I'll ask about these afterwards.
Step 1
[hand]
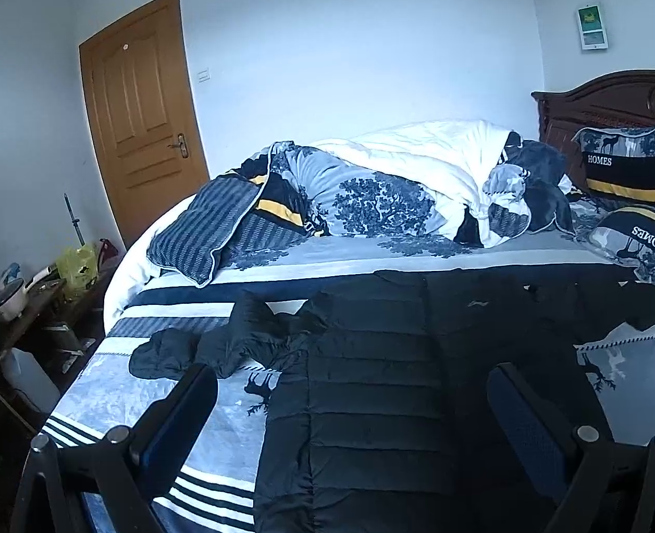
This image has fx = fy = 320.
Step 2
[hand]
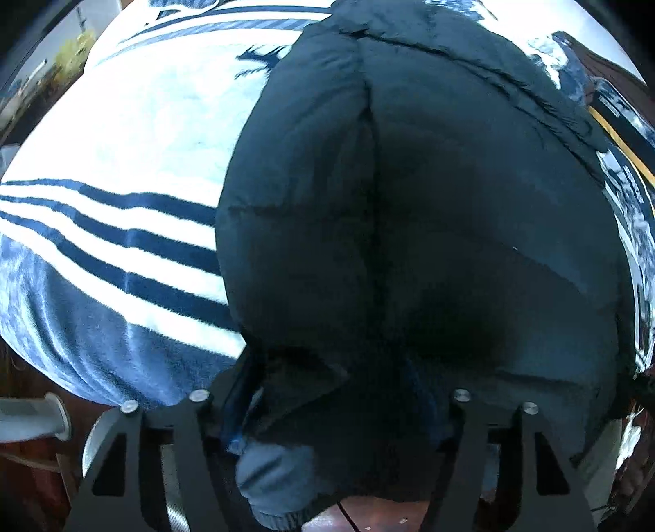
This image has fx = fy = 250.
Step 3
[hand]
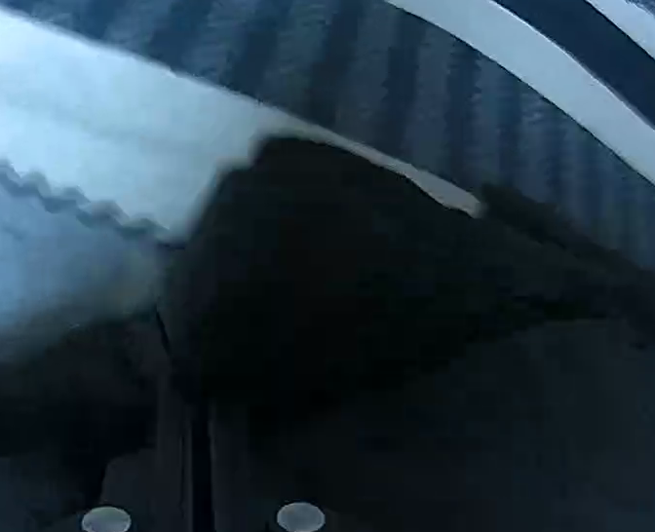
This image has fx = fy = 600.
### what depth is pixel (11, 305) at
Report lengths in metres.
Approximately 0.178 m.

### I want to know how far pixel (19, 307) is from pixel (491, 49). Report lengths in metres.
Best guess: 0.300 m.

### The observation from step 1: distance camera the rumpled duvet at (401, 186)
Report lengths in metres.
The camera is 0.956 m from the rumpled duvet at (401, 186).

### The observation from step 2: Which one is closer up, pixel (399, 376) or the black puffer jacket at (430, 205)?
That's pixel (399, 376).

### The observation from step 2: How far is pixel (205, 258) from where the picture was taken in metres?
It's roughly 0.139 m from the lens.

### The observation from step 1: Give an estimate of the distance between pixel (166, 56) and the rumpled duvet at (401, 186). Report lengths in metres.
That's roughly 1.941 m.

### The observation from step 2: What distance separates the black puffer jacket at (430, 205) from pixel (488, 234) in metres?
Estimated: 0.039 m.

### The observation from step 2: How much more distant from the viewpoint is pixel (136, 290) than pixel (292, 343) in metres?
Pixel (136, 290) is 0.021 m farther back.

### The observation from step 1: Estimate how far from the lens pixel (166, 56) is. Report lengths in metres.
Roughly 1.648 m.

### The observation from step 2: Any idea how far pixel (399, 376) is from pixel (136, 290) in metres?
Close to 0.161 m.

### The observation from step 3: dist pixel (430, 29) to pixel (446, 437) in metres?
About 0.226 m.

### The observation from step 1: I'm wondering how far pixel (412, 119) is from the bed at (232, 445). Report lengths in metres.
About 1.950 m, straight-line.

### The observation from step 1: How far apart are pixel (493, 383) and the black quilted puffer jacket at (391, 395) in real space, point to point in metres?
~0.366 m

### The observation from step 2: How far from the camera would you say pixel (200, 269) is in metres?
It's roughly 0.137 m from the lens.

